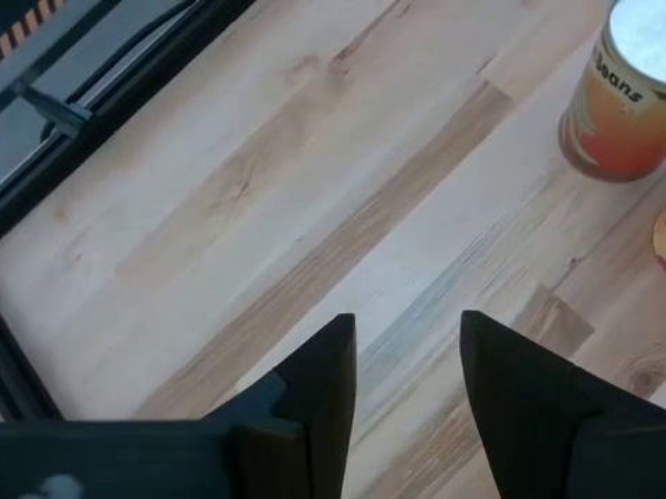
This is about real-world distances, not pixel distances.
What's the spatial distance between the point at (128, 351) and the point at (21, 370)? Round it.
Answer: 3 in.
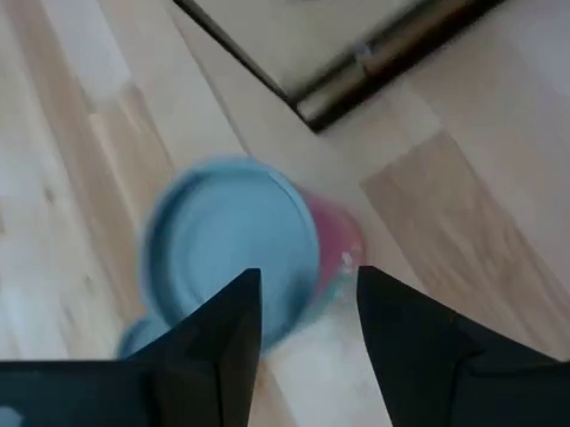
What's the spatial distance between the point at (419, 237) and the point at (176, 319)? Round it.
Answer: 4 in.
